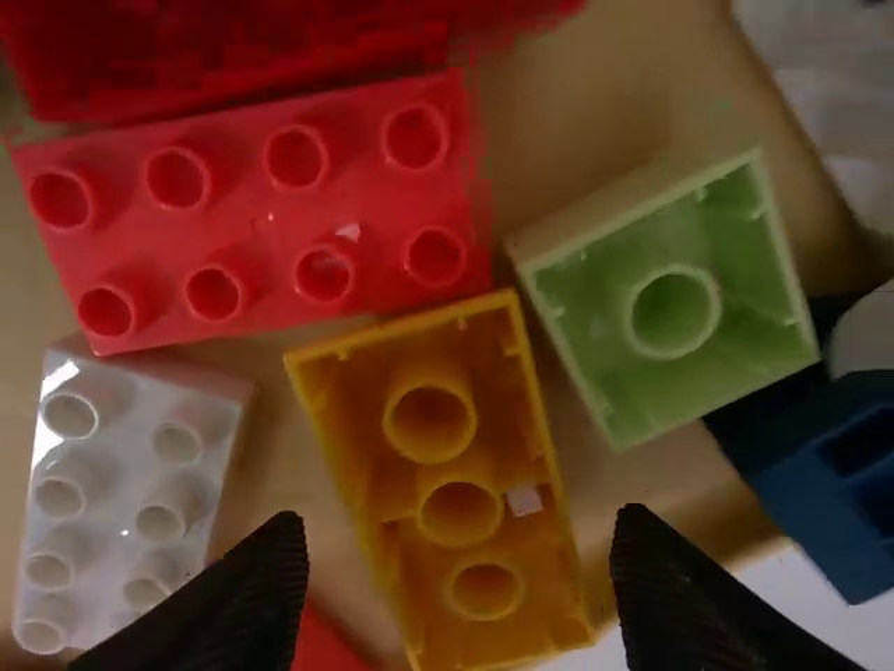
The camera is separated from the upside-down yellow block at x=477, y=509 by 8.9 cm.
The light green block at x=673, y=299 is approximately 3.2 cm in width.
